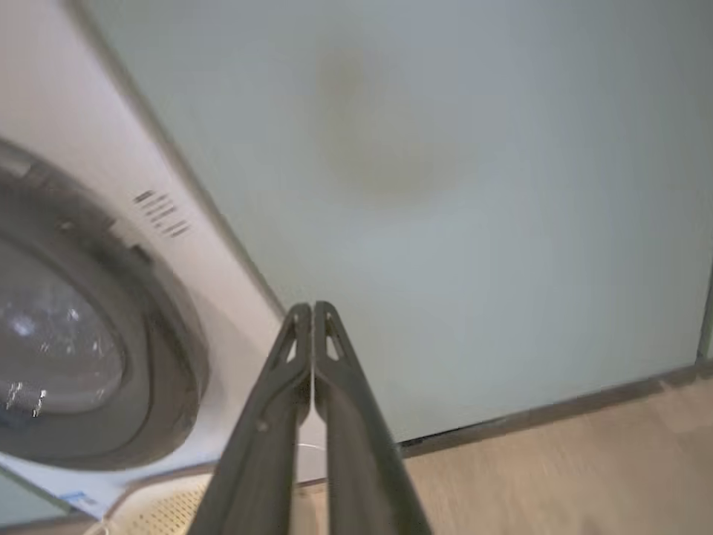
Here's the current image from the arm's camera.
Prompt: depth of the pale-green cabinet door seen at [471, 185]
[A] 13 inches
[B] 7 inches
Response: A

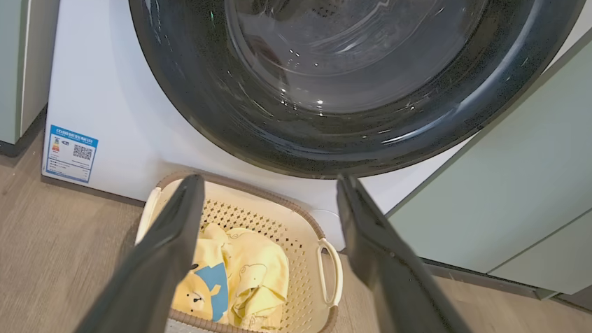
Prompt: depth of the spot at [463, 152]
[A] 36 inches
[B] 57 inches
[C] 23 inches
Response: C

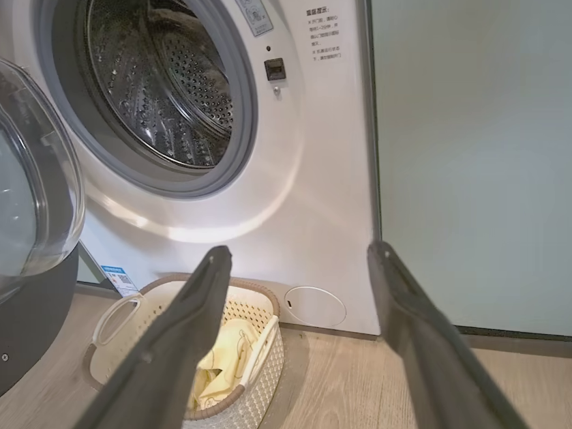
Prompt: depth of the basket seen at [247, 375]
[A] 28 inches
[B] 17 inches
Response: B

